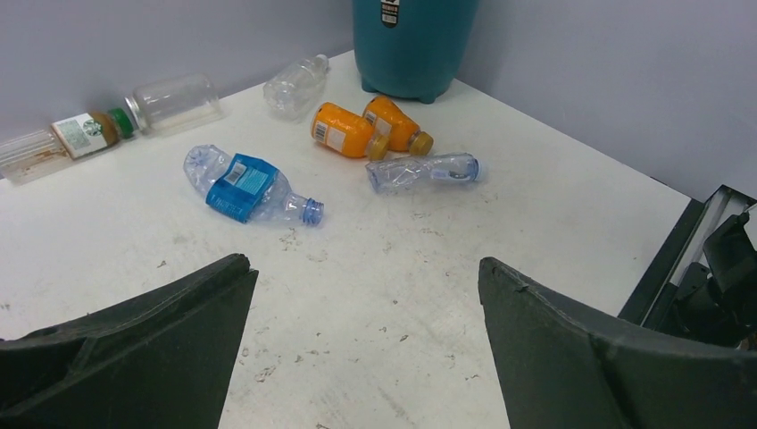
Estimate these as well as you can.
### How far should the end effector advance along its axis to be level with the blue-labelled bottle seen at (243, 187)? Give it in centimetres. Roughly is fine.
About 28cm.

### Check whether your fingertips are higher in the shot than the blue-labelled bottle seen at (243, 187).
No.

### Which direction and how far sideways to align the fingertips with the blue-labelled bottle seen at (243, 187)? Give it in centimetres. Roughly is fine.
Left by 18cm.

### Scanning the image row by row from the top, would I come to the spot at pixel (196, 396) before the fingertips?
No.

